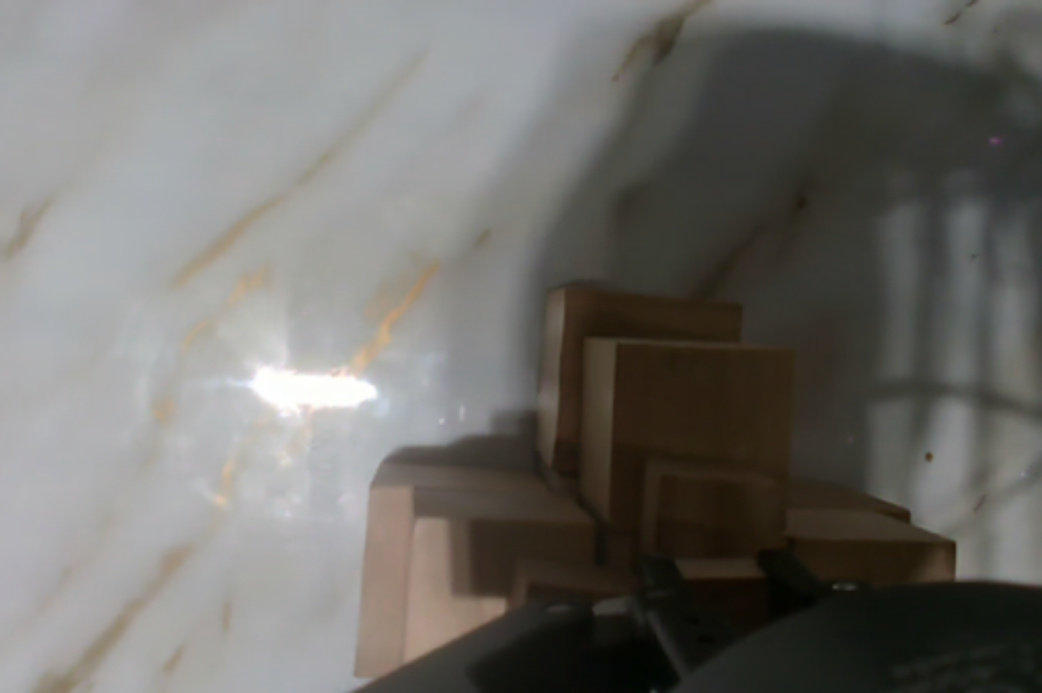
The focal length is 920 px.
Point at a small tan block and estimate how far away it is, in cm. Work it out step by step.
Position in the image: (712, 503)
Opposite edges: (643, 508), (784, 508)
Size in pixels = 784 - 643 = 141 px
Real size ≈ 3.6 cm
Depth = focal length · real size / size in pixels = 920 · 3.6 / 141 = 23.5 cm
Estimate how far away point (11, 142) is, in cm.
32.0
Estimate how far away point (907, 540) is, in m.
0.253
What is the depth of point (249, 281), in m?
0.332
